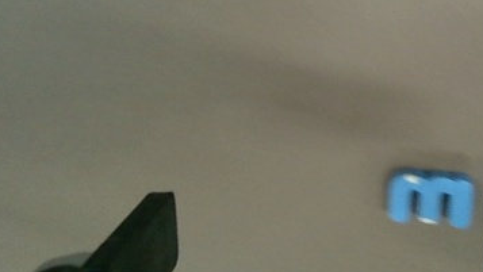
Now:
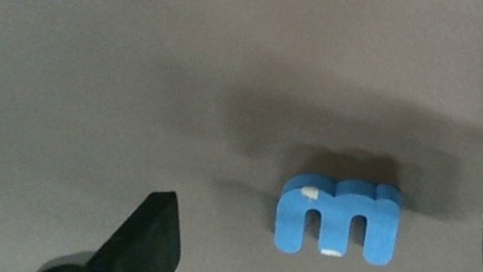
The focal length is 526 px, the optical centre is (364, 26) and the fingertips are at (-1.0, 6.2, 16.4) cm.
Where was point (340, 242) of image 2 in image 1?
[432, 213]
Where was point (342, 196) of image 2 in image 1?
[433, 180]
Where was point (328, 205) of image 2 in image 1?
[423, 186]
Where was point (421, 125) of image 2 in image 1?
[479, 131]
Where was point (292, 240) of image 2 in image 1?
[399, 212]
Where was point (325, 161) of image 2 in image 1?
[419, 157]
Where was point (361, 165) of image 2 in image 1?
[445, 159]
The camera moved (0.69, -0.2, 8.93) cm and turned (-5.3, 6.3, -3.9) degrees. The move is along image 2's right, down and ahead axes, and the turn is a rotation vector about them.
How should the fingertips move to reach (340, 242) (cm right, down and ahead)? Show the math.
In image 1: (432, 213)
Lens distortion: small
Without the rotation = (432, 213) rotated by (5.3, -6.3, 3.9) degrees = (362, 161)
Parallax in y = 161 - 242 = -81 px
Pixels from centre = 161 - 26 = 135 px
Depth = (focal length * move down - pixels from centre * move ahead) / parallax = (526 * (-0.2) - 135 * 8.93) / (-81) = (-105.2 - 1205.55) / (-81) = -1310.75 / (-81) = 16.2 cm
Right of the camera = (x - centre x) * depth / focal length = (340 - 364) * 16.2 / 526 = -0.7 cm
Down from the camera = (y - centre y) * depth / focal length = (242 - 26) * 16.2 / 526 = 6.7 cm
Offset = (right, down, depth) - fingertips = (-0.7, 6.7, 16.2) - (-1.0, 6.2, 16.4) = (0.3, 0.5, -0.2) cm
Between the fingers? yes
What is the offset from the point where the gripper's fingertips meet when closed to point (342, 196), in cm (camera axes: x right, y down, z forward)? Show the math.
In image 1: (433, 180)
Lens distortion: small
Without the rotation = (433, 180) rotated by (5.3, -6.3, 3.9) degrees = (365, 130)
Parallax in y = 130 - 196 = -66 px
Pixels from centre = 130 - 26 = 104 px
Depth = (focal length * move down - pixels from centre * move ahead) / parallax = (526 * (-0.2) - 104 * 8.93) / (-66) = (-105.2 - 928.72) / (-66) = -1033.92 / (-66) = 15.7 cm
Right of the camera = (x - centre x) * depth / focal length = (342 - 364) * 15.7 / 526 = -0.7 cm
Down from the camera = (y - centre y) * depth / focal length = (196 - 26) * 15.7 / 526 = 5.1 cm
Offset = (right, down, depth) - fingertips = (-0.7, 5.1, 15.7) - (-1.0, 6.2, 16.4) = (0.3, -1.1, -0.7) cm
Between the fingers? maybe
